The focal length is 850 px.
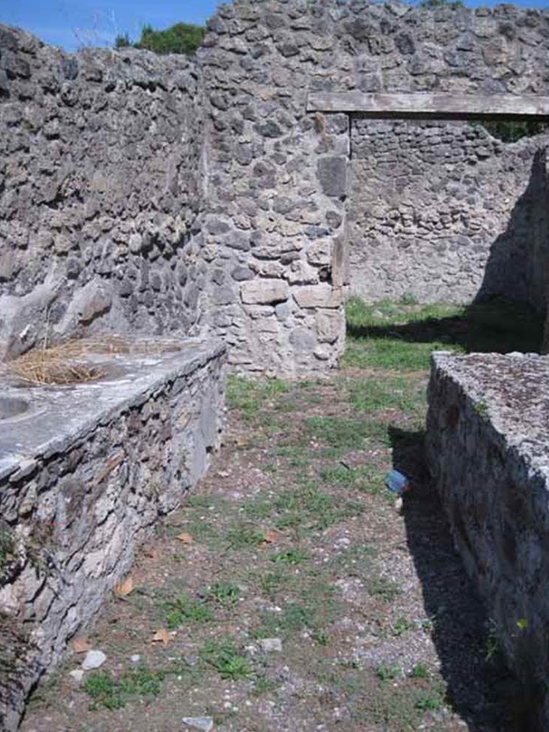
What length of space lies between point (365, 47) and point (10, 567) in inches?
236

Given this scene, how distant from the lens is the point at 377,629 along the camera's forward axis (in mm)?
3306

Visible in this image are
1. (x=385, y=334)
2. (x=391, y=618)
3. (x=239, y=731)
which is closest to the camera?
(x=239, y=731)

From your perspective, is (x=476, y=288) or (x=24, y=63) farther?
(x=476, y=288)

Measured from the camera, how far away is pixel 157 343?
5.11 meters

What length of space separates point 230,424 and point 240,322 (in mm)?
1798

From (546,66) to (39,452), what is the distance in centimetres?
627

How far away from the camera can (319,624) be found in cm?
332

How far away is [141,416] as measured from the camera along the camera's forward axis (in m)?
3.86

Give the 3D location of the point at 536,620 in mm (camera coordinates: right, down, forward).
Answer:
(790, 765, 2558)

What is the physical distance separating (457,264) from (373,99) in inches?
242

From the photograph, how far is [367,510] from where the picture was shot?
453 centimetres

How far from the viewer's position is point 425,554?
399 cm

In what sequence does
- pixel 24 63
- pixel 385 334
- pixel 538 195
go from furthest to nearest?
pixel 538 195
pixel 385 334
pixel 24 63

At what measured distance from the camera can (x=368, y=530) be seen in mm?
4280

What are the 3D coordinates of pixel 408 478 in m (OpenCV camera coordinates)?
(0.79, 0.66, 4.99)

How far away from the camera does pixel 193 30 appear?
28.1 m

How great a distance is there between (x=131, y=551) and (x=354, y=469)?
1775 millimetres

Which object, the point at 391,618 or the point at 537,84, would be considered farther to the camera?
the point at 537,84

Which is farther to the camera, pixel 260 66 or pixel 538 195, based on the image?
pixel 538 195

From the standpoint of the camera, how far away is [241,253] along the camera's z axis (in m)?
7.65

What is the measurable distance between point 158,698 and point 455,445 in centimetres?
201

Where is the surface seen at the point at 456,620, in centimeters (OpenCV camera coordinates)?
(72, 100, 334)
